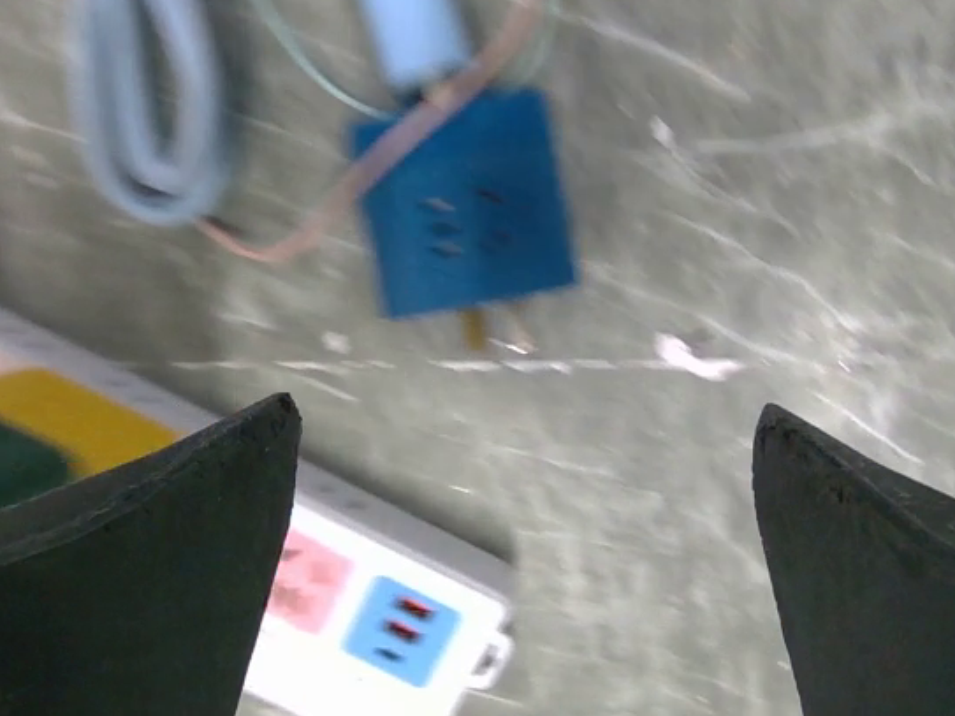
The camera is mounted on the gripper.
Operator: Relative to my gripper, is the multicoloured power strip at (386, 639) on the left or the right? Reply in plain English.
Robot: Confirmed: left.
